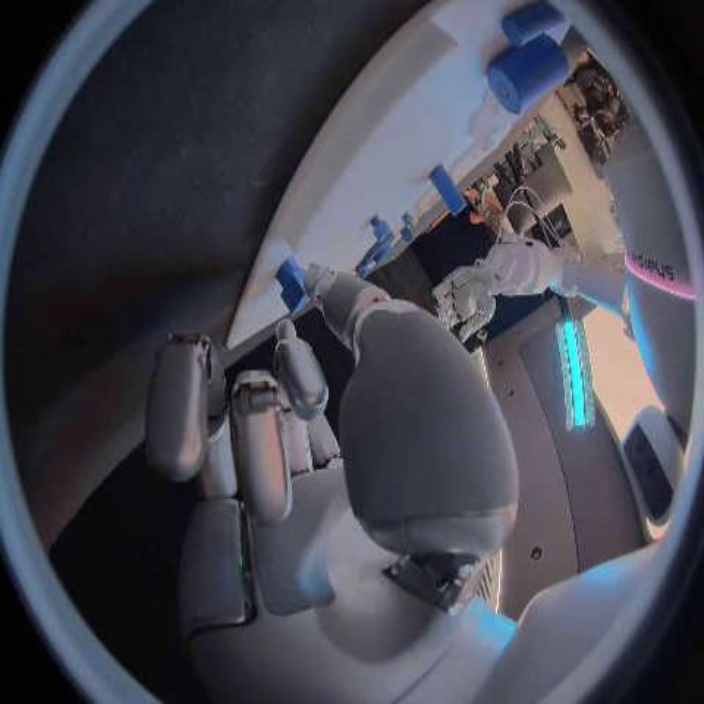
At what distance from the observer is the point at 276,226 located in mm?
91

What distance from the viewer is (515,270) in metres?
0.291

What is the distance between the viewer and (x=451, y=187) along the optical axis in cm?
13.7

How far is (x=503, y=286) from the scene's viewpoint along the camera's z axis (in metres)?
0.316
